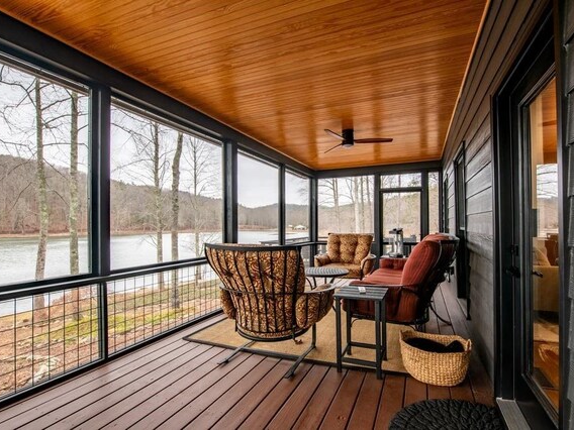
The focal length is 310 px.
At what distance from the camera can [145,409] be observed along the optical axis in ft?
6.58

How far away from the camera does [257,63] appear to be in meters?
2.77

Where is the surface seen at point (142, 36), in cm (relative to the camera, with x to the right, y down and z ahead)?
(-108, -134, 238)

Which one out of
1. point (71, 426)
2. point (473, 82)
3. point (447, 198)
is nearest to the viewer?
point (71, 426)

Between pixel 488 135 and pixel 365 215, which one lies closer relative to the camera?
pixel 488 135

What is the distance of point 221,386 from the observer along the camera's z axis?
2.29m

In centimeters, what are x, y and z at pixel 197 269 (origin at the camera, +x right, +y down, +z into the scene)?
(-113, 68, 398)

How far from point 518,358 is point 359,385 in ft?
3.35

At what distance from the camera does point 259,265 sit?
7.38 ft

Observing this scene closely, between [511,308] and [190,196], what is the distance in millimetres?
3476

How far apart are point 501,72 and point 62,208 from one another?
3251 mm

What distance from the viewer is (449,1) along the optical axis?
1.99 metres

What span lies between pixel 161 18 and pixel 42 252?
1.93 meters

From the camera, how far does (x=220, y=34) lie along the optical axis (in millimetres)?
2356

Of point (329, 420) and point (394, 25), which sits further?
point (394, 25)

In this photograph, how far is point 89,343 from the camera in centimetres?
264

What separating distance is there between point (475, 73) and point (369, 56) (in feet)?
2.91

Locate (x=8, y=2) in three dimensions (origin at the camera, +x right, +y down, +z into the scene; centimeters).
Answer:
(-178, -136, 203)

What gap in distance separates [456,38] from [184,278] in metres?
3.55

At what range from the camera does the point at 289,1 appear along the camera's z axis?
2.01 metres

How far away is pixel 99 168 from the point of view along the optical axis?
2.72 m

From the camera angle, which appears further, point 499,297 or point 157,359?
point 157,359

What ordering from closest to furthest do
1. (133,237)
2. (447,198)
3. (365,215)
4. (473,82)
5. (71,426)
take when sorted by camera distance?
(71,426)
(473,82)
(133,237)
(447,198)
(365,215)
